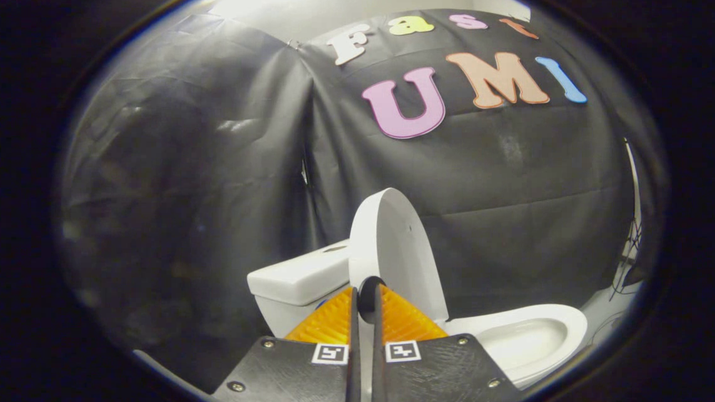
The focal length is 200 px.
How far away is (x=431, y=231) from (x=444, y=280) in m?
0.227

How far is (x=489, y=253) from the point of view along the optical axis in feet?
1.908

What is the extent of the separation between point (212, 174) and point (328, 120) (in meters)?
0.561

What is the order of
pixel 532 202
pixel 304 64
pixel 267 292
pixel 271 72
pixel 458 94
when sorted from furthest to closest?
pixel 304 64 → pixel 271 72 → pixel 458 94 → pixel 532 202 → pixel 267 292

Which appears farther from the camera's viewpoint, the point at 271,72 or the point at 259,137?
the point at 271,72

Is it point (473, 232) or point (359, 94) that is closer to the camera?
point (473, 232)

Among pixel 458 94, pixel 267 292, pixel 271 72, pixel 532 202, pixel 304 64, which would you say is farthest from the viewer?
pixel 304 64

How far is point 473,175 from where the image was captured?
617 mm

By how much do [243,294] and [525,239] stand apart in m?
0.908

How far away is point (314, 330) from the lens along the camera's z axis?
83 millimetres

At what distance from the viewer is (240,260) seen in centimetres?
47.6

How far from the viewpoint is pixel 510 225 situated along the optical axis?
54.5cm

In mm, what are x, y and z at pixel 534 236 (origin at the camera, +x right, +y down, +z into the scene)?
(600, 130, 493)

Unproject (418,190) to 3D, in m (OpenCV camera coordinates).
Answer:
(0.222, -0.046, 0.720)

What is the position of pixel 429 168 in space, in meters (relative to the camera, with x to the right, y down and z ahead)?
(0.257, -0.137, 0.698)

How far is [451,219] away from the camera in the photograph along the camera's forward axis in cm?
65.8

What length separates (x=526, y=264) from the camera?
502 millimetres

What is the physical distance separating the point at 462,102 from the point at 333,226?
28.52 inches

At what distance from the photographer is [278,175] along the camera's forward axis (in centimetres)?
62.3

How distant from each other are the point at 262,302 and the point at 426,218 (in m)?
0.611

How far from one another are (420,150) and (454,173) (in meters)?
0.160

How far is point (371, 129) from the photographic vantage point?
0.811 m
